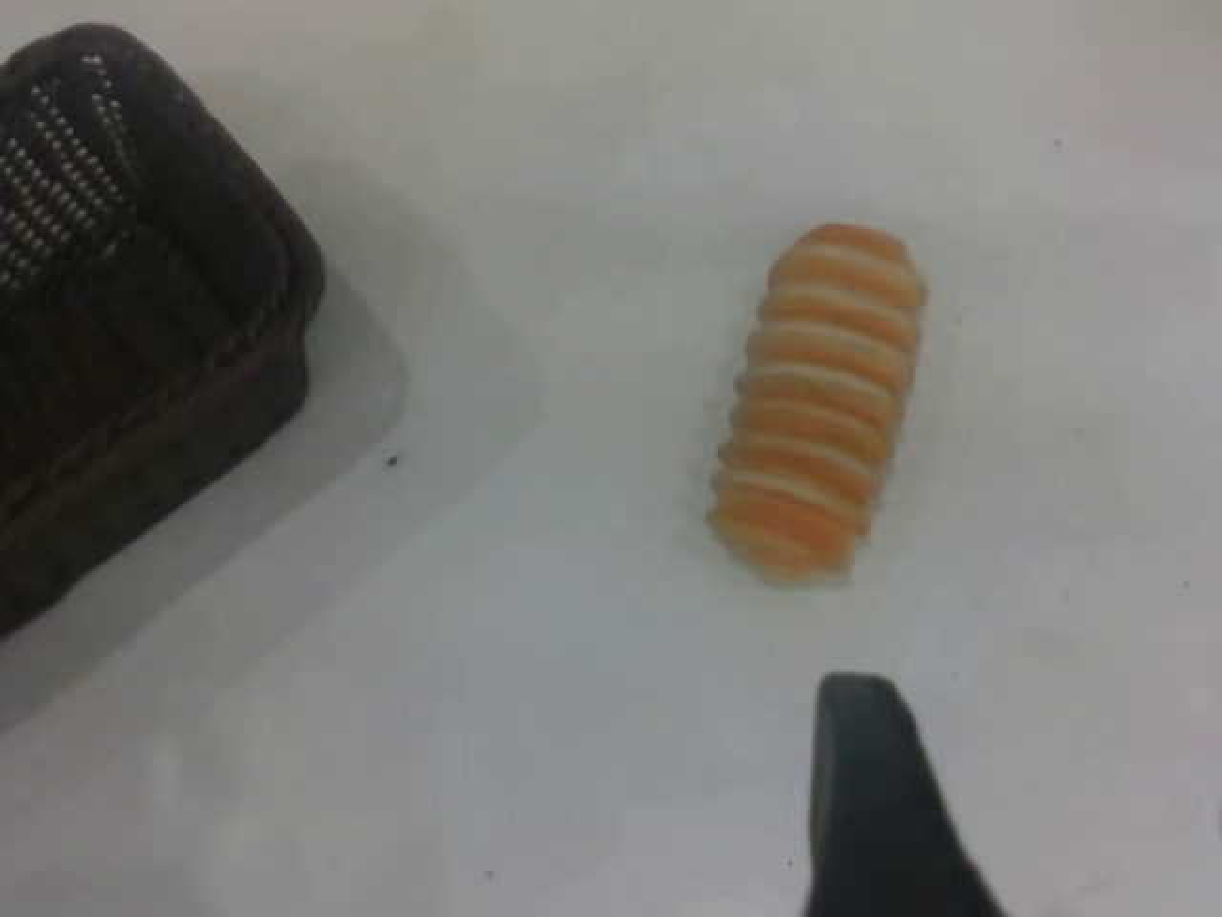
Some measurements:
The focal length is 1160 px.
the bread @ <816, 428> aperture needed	2.5 inches
